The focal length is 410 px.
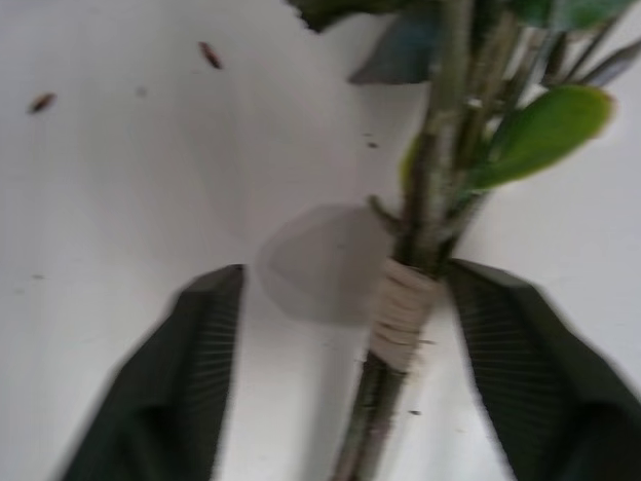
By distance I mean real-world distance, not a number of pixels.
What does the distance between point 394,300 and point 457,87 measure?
1.89 inches

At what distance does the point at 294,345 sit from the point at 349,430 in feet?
0.087

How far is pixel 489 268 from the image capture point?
9.4 cm

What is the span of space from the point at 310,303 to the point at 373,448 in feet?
0.131

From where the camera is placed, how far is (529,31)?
85 millimetres

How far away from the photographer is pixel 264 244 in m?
0.115

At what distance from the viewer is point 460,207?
9.3cm

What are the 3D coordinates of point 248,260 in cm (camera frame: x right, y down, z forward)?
(-2.1, 0.6, 11.5)

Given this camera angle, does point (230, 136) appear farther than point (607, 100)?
Yes

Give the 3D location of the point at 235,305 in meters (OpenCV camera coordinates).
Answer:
(-0.019, 0.014, 0.088)

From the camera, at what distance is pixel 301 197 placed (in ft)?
0.371

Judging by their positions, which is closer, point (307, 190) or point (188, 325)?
point (188, 325)

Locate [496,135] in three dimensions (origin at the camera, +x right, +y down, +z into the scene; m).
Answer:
(0.039, -0.023, 0.089)

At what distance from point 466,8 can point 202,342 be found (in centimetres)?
8.0

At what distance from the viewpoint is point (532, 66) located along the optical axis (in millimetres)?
87

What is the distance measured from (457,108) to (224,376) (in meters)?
0.072

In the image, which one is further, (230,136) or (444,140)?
(230,136)

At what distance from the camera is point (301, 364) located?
4.51 inches

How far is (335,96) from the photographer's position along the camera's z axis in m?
0.110

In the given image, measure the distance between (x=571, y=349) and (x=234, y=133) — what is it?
0.310 ft

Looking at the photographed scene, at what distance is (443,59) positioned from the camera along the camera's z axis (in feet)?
0.264
